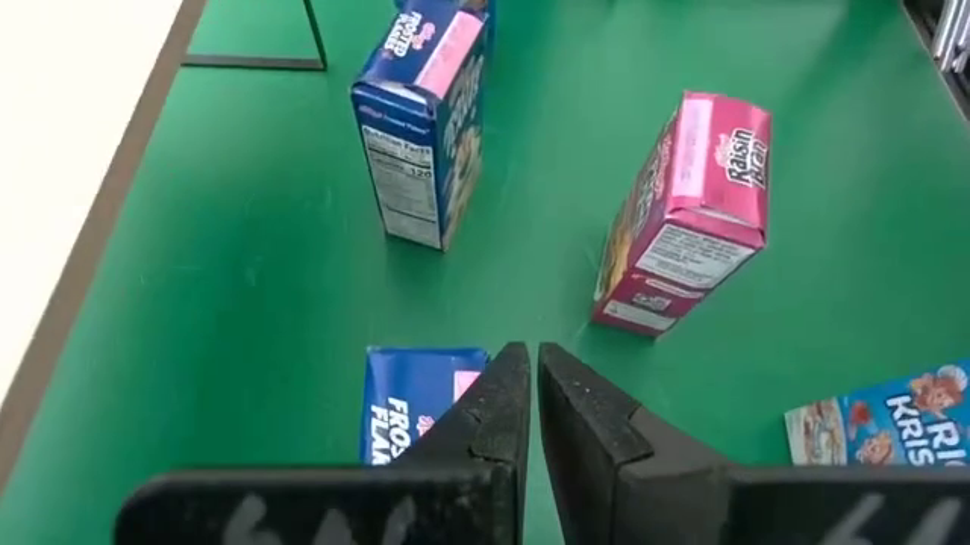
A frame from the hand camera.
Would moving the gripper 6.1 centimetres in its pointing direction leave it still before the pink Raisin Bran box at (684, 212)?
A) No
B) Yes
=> B) Yes
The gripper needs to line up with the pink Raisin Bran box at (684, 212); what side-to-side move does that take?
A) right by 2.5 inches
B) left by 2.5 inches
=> A) right by 2.5 inches
